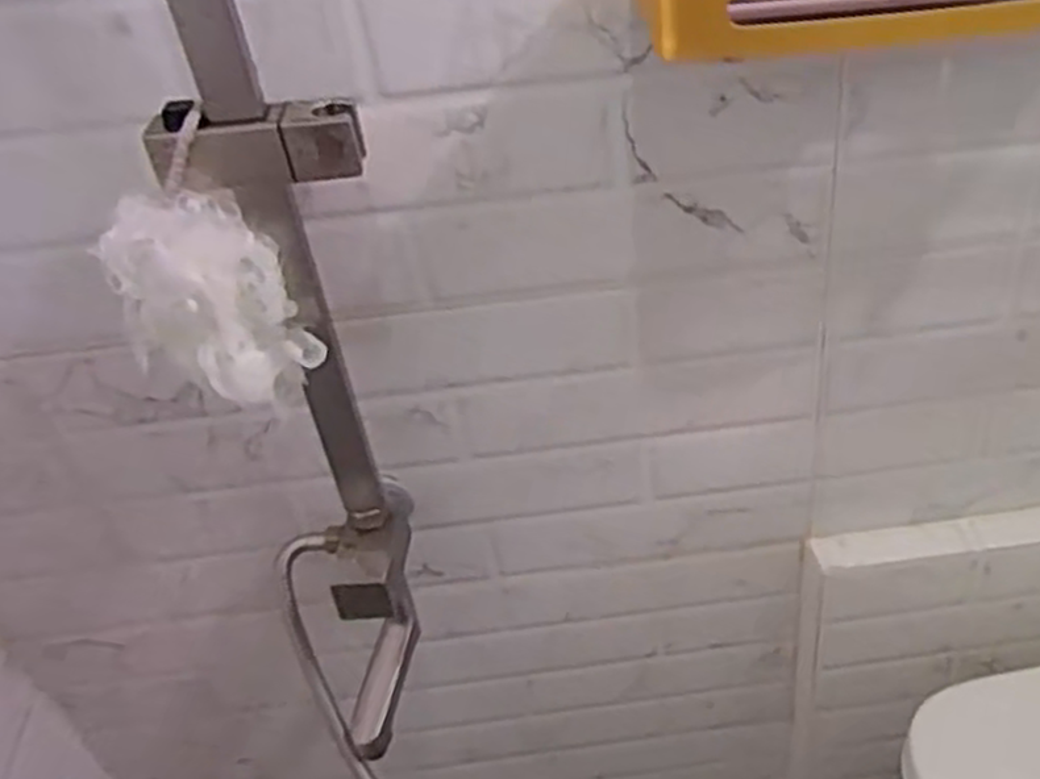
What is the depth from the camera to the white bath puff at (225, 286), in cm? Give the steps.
Edges: (154, 195), (259, 407)
Actual size across the view ≈ 14.5 cm
Apparent size = √((259 − 154)² + (407 − 195)²) = 237 px
Focal length ≈ 940 px
Distance from the camera = focal length × actual size / apparent size = 940 × 14.5 / 237 = 57.5 cm
